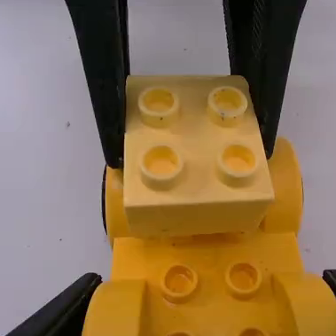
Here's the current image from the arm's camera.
The rounded fenders at (113, 330), relative to the gripper: left side or right side? Tell me briefly.
To grasp the rounded fenders at (113, 330), the jaws have to slide left.
If I'm looking through this camera, how far away is the rounded fenders at (113, 330)? [meters] Tell me briefly.
From the viewpoint of this photo, the rounded fenders at (113, 330) is 0.069 m away.
